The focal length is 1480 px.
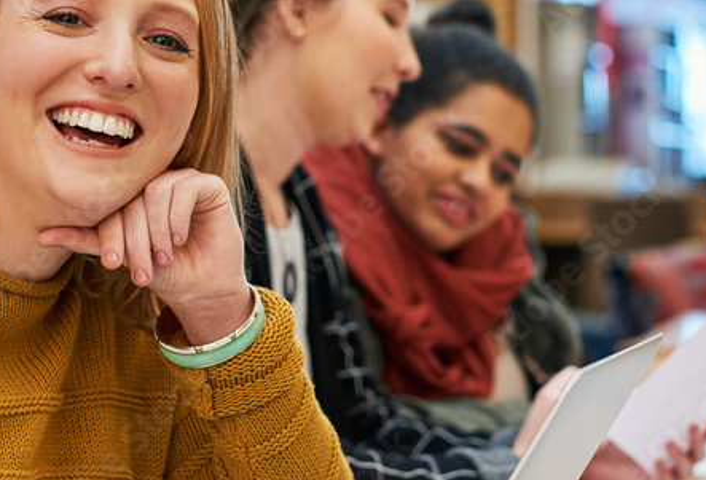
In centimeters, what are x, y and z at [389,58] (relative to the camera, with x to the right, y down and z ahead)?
(5, -23, 194)

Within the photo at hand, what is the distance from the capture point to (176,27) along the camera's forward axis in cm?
116

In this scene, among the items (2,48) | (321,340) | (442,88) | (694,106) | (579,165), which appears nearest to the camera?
(2,48)

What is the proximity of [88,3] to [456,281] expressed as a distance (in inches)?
50.2

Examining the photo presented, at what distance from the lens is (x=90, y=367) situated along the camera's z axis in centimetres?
119

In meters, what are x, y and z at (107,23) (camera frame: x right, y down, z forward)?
(-0.19, -0.17, 1.12)

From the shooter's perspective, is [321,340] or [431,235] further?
[431,235]

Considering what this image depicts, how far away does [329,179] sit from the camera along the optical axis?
87.5 inches

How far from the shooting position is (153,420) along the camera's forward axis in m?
1.24

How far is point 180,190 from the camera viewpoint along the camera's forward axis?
116 cm

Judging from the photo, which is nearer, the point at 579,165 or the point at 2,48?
the point at 2,48

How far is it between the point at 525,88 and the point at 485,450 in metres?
0.81

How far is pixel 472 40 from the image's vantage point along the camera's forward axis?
2.35 metres

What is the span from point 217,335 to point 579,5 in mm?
8484

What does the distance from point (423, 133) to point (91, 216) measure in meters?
1.23

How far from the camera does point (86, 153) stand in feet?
3.64

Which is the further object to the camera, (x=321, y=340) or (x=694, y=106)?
(x=694, y=106)

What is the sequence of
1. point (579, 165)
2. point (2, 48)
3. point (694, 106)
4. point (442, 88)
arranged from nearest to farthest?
point (2, 48) → point (442, 88) → point (579, 165) → point (694, 106)

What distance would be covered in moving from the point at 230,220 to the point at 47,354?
179 millimetres

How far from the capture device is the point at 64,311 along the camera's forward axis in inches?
46.5

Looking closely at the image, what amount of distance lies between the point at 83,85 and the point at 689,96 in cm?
1290

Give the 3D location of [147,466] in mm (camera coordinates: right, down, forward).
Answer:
(-172, 190, 1233)

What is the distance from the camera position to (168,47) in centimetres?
116
